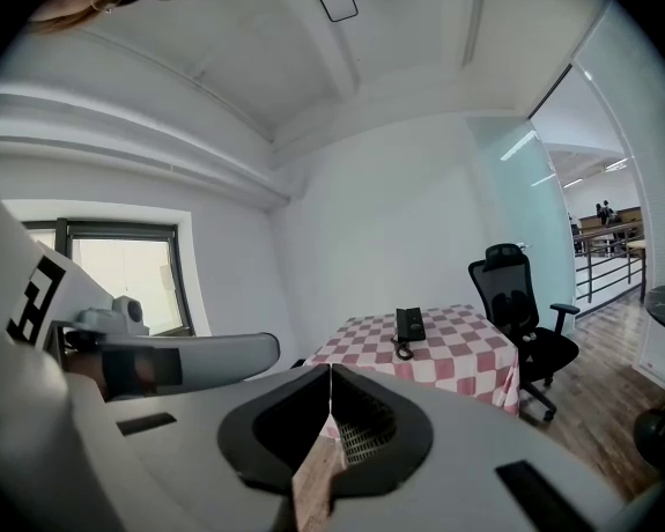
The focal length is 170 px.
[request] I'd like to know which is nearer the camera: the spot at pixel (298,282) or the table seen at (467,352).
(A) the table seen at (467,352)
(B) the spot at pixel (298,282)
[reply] A
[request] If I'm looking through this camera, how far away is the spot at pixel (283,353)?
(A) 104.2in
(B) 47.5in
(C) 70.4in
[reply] C
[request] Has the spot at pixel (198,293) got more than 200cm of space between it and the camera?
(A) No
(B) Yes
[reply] A
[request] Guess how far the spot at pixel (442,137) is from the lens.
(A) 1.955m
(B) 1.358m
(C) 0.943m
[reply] B
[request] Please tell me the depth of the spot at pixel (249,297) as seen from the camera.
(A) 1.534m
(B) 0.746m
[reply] A
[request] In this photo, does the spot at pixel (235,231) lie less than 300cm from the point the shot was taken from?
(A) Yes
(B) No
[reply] A
